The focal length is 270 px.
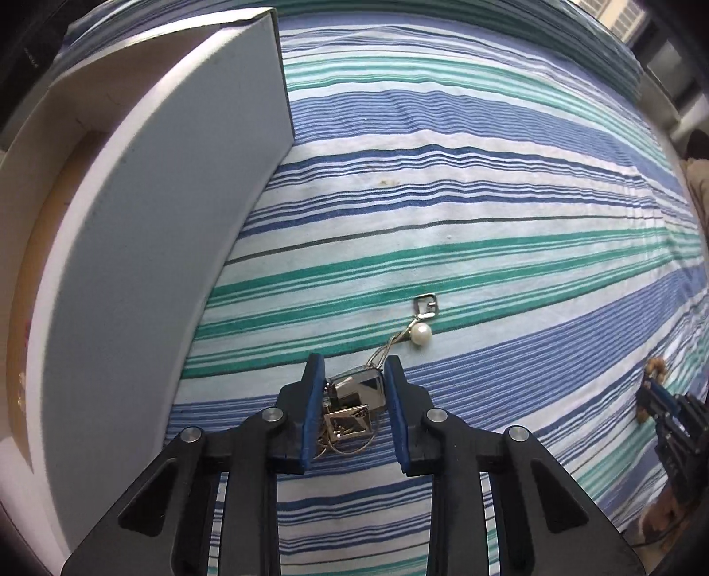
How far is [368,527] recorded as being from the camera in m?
0.12

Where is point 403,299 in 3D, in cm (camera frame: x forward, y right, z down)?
(14.0, 2.7, 0.3)

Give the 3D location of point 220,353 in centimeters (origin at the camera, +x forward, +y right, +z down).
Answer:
(13.1, -6.9, 3.2)

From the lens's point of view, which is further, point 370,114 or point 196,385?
point 370,114

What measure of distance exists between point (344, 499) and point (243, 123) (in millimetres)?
195

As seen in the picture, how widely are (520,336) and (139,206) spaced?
19.2cm

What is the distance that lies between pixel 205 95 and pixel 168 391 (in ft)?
0.47

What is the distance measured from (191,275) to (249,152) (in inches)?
2.65

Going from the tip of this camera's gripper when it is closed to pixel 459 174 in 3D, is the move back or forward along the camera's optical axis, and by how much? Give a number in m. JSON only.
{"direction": "forward", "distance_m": 0.026}

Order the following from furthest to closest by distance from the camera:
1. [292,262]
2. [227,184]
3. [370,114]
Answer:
[370,114]
[292,262]
[227,184]

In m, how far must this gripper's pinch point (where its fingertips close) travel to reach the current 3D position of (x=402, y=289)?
0.05

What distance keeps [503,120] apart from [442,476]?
0.25m

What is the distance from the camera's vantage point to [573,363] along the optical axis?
0.450ft

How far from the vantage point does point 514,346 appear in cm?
13.8

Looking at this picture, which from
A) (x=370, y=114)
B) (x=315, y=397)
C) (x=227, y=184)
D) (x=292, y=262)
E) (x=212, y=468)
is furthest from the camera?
(x=370, y=114)

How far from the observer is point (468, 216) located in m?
0.15

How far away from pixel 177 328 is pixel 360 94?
0.20 m

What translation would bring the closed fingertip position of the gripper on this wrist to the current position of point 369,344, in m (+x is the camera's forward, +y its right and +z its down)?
(0.005, 0.009, -0.009)

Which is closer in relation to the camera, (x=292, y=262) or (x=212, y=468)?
(x=212, y=468)

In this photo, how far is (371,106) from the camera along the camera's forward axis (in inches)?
6.49

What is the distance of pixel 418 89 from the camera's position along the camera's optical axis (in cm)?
17.2

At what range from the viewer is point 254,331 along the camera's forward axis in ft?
0.44

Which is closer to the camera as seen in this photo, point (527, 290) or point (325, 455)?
point (325, 455)

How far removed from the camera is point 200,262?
0.394 feet

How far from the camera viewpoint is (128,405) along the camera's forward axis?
0.09 meters

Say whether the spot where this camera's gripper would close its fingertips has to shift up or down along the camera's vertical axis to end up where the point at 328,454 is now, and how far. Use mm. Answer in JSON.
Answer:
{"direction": "down", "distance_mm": 47}

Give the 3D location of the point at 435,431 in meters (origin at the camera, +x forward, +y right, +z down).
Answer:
(0.070, 0.024, 0.040)
